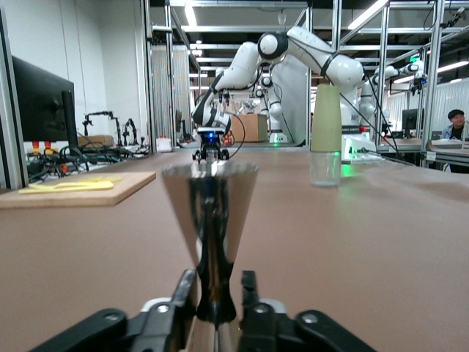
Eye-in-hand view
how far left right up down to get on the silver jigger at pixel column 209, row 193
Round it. left 0 cm, up 6 cm
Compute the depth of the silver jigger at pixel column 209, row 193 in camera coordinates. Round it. around 11 cm
